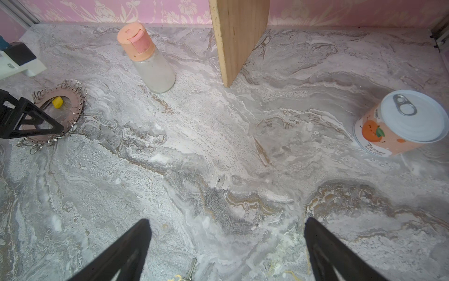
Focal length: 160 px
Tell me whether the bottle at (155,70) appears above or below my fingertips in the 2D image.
above
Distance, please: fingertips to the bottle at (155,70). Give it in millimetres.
303 millimetres
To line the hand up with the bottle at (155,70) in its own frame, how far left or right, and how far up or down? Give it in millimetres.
left: 133 millimetres, up: 57 millimetres
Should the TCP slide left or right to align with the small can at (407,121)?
right
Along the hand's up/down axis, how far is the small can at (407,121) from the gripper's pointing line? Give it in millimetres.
up: 11 millimetres
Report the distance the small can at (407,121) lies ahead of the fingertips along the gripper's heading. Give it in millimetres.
131 millimetres
